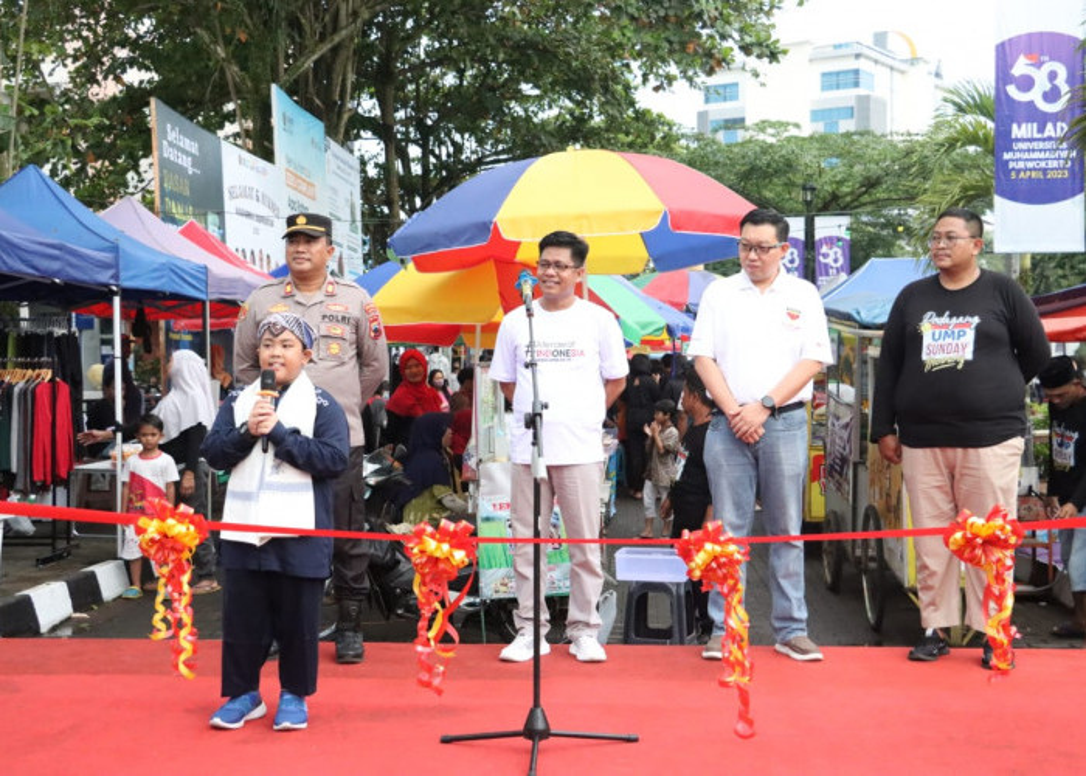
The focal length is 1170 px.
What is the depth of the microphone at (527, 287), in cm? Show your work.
Opposite edges: (523, 269), (523, 304)
Physical size across the view ≈ 13.1 cm
Apparent size = 304 − 269 = 35 px
Depth = focal length × physical size / apparent size = 1170 × 13.1 / 35 = 437.9 cm
